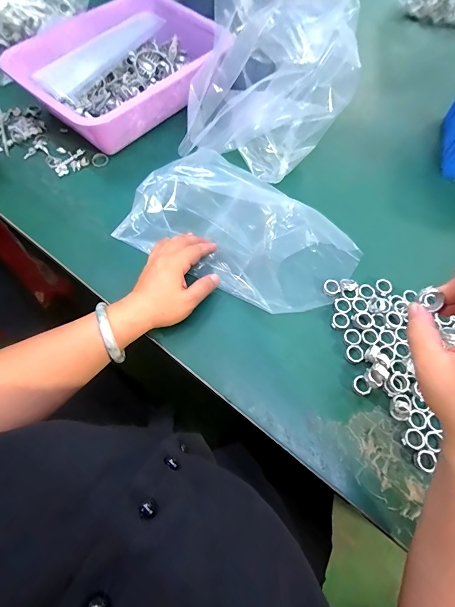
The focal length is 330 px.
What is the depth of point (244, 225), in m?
0.389
